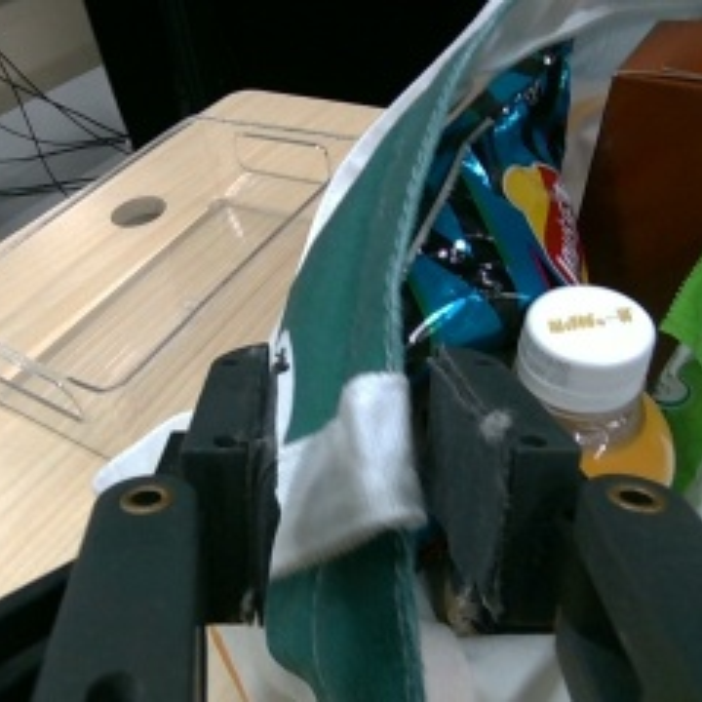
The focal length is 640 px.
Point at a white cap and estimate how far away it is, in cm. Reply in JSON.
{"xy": [586, 334], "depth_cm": 15.3}
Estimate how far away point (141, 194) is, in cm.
58.2
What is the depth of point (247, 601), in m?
0.081
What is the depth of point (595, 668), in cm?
6.7
